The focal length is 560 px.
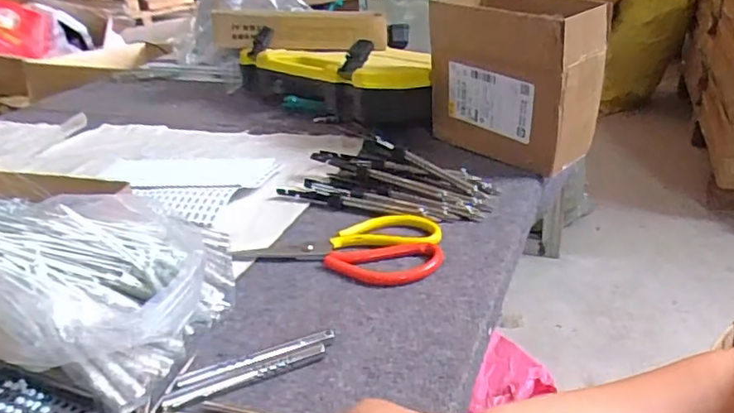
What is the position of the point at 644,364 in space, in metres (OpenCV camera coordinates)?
(0.615, 0.349, 1.204)

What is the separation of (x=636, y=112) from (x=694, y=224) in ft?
3.661

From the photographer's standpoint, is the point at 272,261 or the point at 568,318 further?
the point at 568,318

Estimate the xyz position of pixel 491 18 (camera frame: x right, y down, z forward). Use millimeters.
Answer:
(140, -210, 607)

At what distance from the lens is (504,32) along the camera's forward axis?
60.3 centimetres

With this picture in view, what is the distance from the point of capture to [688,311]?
1314 mm

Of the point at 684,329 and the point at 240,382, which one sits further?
the point at 684,329

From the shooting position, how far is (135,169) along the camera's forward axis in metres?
0.800

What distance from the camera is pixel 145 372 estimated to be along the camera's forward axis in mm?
405

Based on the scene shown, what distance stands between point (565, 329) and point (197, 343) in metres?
1.047

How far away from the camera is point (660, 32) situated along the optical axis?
7.948ft

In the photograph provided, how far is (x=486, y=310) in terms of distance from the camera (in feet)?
1.512

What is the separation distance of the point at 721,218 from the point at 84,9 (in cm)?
241.2

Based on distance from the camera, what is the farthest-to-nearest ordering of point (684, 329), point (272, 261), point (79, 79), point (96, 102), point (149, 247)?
1. point (79, 79)
2. point (684, 329)
3. point (96, 102)
4. point (272, 261)
5. point (149, 247)

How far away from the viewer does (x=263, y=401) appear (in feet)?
1.307

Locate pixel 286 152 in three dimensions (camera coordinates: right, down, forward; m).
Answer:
(-0.107, -0.074, 0.775)

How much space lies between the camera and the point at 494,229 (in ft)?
1.856

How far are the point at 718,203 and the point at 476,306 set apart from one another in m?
1.632

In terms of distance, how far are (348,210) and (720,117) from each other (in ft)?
6.524

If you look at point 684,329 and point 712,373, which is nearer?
point 712,373

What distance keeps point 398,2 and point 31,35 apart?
151.3cm

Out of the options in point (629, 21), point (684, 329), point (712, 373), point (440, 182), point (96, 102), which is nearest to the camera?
point (712, 373)

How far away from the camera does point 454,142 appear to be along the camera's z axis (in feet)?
2.454
